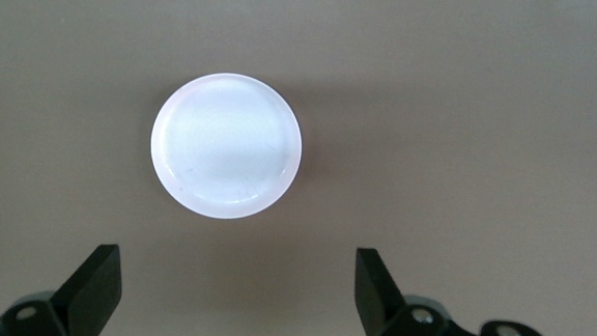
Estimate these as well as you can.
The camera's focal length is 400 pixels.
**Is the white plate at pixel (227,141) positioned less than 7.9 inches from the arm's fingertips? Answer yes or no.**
No

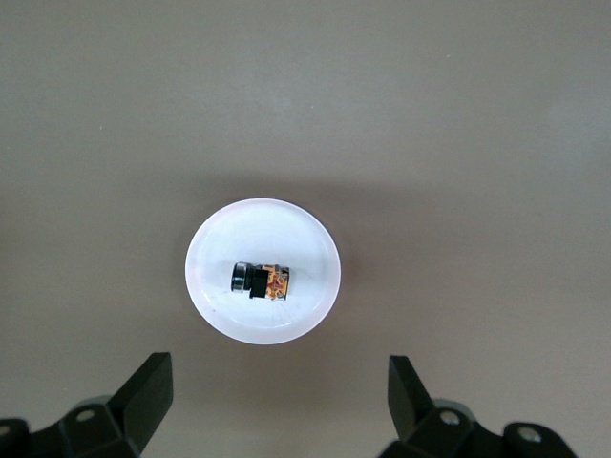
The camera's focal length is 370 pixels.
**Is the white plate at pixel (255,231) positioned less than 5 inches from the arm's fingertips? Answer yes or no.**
No

